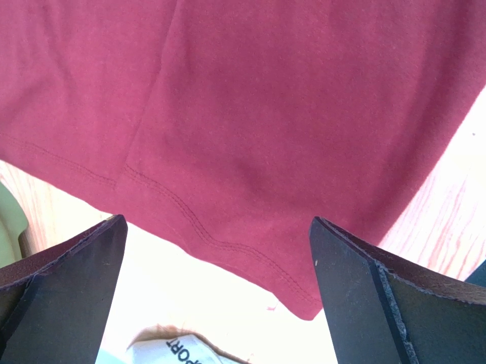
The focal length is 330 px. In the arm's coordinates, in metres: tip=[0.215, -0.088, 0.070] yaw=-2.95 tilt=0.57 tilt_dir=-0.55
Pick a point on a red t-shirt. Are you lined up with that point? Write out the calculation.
Red t-shirt: pixel (229, 118)
Where the gripper would land: (260, 175)
Error right in the picture ~ -0.021 m
Error up in the picture ~ 0.032 m
Picture right, in the arm's axes = (cos(yaw), sin(yaw)) = (cos(-2.95), sin(-2.95)) = (-0.982, -0.190)
Picture up, in the arm's axes = (-sin(yaw), cos(yaw)) = (0.190, -0.982)
Move = error right * picture right + error up * picture up = -0.021 * (-0.982, -0.190) + 0.032 * (0.190, -0.982) = (0.027, -0.027) m
New position = tip + move = (0.215, -0.088) + (0.027, -0.027) = (0.242, -0.115) m
Distance to move = sqrt(0.027**2 + (-0.027)**2) = 0.038 m
Lined up (within 0.02 m)? 0.038 >= 0.02, so no
